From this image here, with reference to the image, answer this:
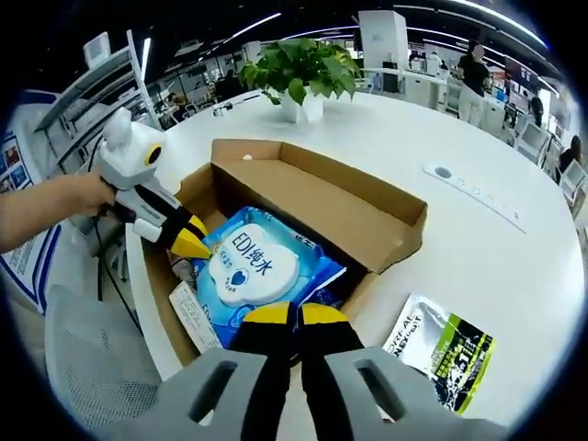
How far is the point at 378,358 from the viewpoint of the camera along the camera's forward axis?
0.162ft

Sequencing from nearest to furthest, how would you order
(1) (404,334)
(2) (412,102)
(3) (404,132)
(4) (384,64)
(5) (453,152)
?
(1) (404,334), (5) (453,152), (3) (404,132), (2) (412,102), (4) (384,64)

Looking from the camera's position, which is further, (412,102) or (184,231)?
(412,102)

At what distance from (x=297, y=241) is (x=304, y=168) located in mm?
215

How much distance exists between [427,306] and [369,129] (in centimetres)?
48.9

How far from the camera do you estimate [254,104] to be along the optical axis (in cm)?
95.8

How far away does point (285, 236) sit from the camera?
6.92 inches

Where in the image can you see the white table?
[477,248]

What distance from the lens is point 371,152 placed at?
1.317 feet

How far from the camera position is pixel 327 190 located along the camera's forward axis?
0.276 metres

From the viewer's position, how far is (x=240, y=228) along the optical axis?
21.0cm

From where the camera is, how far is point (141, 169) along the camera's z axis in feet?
0.512

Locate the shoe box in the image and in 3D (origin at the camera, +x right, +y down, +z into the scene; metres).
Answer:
(367, 216), at (0.089, -0.001, 0.225)

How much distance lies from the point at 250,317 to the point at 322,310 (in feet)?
0.124

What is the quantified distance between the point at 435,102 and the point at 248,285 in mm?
3472

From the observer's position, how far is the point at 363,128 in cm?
50.0

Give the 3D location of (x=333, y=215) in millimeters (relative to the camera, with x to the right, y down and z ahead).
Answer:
(40, -2, 201)

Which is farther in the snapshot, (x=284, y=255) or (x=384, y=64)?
(x=384, y=64)

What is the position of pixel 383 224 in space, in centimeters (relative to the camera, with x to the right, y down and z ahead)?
(10.5, 0.9, 21.3)
